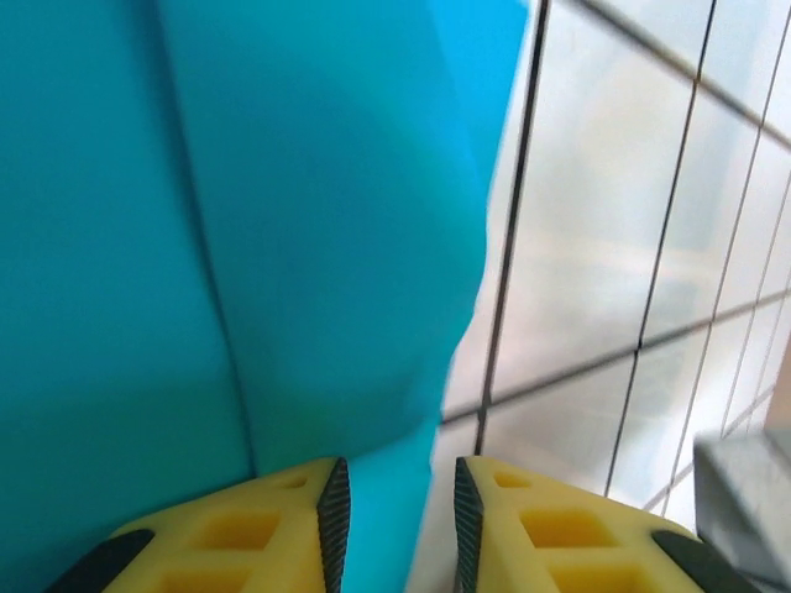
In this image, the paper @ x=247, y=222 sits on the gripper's left.
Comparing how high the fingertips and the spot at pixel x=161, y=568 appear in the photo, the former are higher.
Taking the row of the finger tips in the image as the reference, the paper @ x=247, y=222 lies above it.
